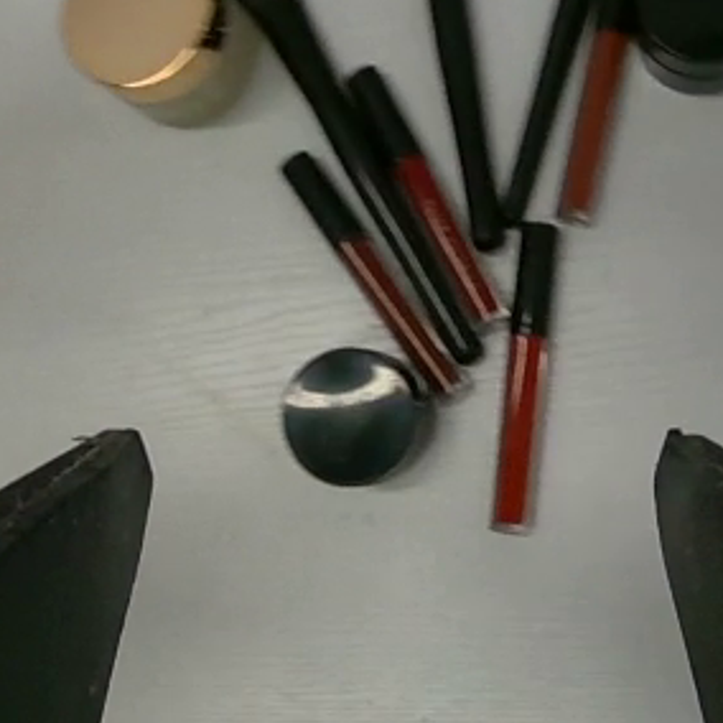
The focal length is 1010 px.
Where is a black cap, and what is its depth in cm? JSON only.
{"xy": [538, 253], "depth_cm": 33.6}
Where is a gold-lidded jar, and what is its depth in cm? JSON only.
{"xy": [146, 24], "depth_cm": 33.9}
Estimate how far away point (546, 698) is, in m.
0.327
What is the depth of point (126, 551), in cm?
13.8
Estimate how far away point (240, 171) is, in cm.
37.4
